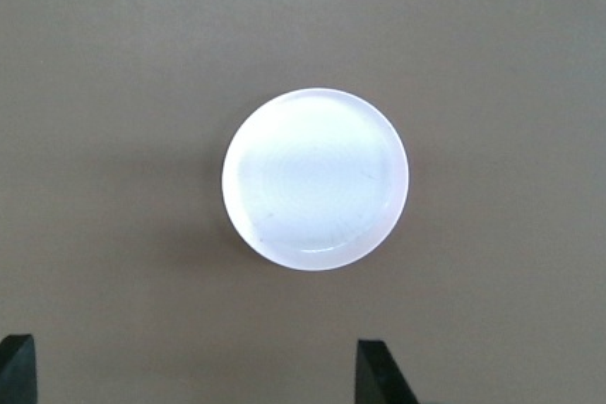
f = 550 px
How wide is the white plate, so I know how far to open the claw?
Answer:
about 18.5 centimetres
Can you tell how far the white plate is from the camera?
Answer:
about 55.6 centimetres
